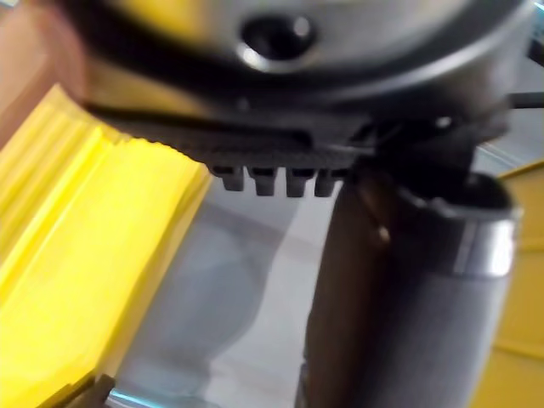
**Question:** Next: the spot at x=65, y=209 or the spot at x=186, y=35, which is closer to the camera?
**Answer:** the spot at x=186, y=35

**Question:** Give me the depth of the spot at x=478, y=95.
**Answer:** 45 mm

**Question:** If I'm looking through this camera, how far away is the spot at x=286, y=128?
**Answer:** 50 mm

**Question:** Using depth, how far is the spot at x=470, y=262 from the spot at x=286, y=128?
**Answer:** 39 mm

